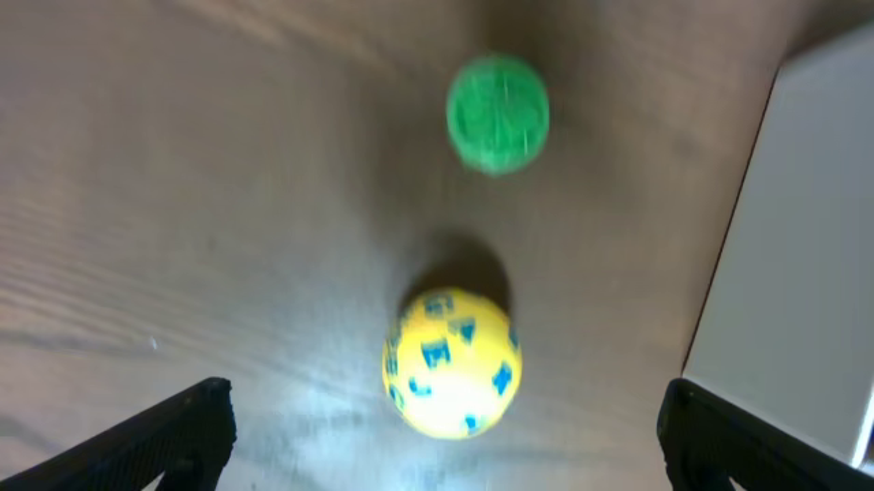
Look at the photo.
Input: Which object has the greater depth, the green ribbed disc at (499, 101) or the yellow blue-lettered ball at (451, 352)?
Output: The green ribbed disc
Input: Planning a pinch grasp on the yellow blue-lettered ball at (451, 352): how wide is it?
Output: 6.0 centimeters
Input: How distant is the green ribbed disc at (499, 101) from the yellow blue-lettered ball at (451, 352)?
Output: 12.4 centimeters
